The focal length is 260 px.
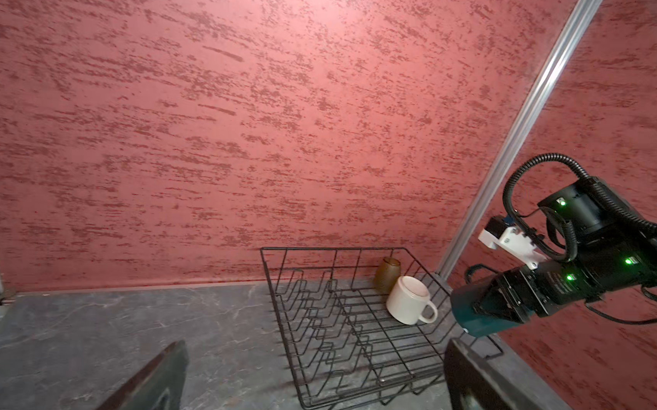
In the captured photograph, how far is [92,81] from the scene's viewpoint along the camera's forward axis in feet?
1.254

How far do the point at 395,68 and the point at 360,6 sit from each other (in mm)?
138

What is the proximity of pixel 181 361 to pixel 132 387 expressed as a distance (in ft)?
0.067

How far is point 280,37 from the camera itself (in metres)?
0.454

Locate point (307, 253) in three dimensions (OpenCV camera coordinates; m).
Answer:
(-0.061, 0.125, 0.714)

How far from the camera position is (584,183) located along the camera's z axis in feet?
1.137

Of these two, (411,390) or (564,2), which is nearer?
(411,390)

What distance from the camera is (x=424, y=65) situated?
0.594 meters

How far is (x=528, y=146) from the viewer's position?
808 mm

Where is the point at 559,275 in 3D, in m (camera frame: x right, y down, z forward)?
(0.309, 0.088, 0.365)

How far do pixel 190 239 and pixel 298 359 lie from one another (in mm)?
332

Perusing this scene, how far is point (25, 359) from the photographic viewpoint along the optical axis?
1.231 ft

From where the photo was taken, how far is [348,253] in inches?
30.62

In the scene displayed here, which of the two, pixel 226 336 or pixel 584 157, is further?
pixel 584 157

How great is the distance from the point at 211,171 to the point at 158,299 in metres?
0.282

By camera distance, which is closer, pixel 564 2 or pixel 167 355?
pixel 167 355

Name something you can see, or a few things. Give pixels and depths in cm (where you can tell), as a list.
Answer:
- amber glass [386, 274]
- white mug [408, 300]: 64.1 cm
- teal mug [466, 324]: 46.4 cm

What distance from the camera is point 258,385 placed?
17.86 inches
